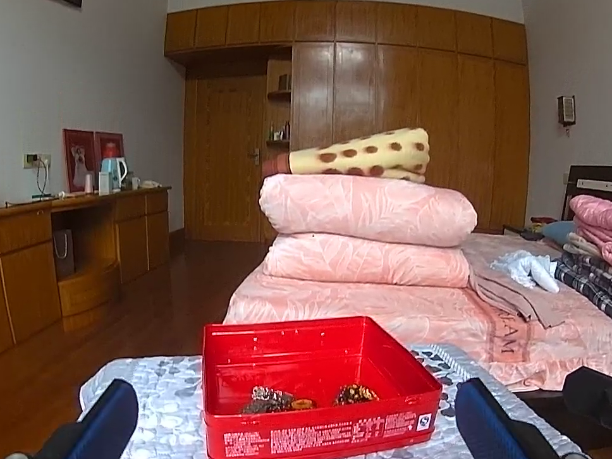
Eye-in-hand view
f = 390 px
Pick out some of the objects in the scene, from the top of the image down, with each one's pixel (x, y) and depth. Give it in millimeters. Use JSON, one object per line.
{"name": "wooden cabinet", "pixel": [243, 19], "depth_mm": 3200}
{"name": "wooden cabinet", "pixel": [180, 26], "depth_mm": 3284}
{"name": "wooden cabinet", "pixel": [211, 26], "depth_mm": 3251}
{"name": "wooden cabinet", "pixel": [313, 63], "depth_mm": 3239}
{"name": "wooden cabinet", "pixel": [511, 93], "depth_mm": 3030}
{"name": "framed wall picture", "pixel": [108, 145], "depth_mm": 2688}
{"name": "framed wall picture", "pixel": [81, 160], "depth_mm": 2396}
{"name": "pink folded quilt", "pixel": [396, 211], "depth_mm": 1074}
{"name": "wooden cabinet", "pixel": [131, 235], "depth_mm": 2430}
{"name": "pink folded quilt", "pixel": [319, 257], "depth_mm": 1133}

